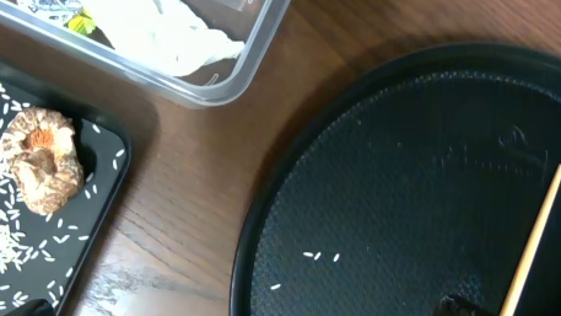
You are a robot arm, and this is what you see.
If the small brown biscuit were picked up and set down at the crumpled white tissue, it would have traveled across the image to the right.
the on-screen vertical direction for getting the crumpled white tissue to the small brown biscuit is down
